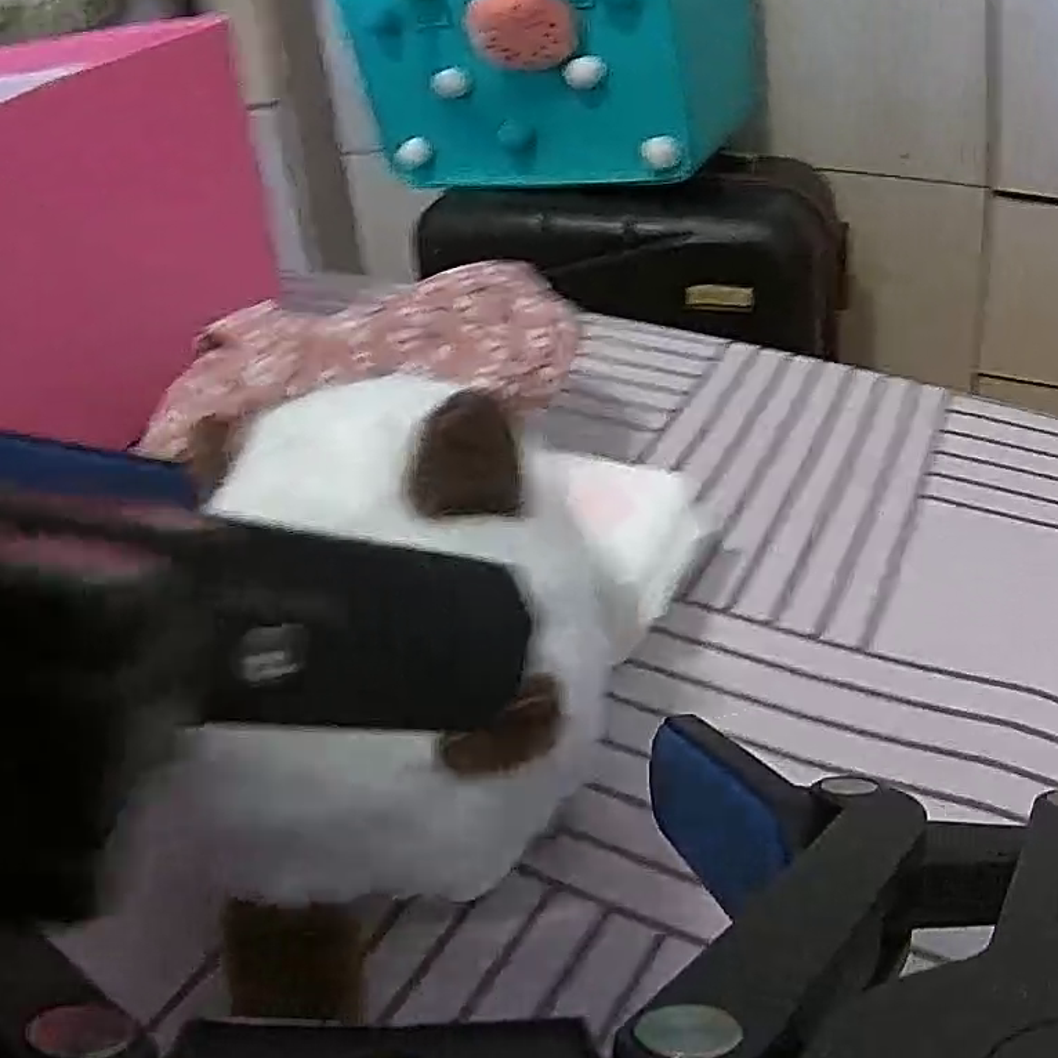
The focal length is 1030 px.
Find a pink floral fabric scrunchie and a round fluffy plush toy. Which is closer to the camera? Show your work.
Pink floral fabric scrunchie: pixel (488, 328), depth: about 23.1 cm
Round fluffy plush toy: pixel (311, 821), depth: about 13.5 cm
Depths: 13.5 < 23.1
Closer: round fluffy plush toy
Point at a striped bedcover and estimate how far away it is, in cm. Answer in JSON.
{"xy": [963, 602], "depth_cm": 19.3}
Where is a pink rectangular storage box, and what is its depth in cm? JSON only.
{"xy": [13, 241], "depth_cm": 24.6}
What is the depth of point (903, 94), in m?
0.780
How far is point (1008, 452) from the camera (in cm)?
23.2
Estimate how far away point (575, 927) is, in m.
0.151
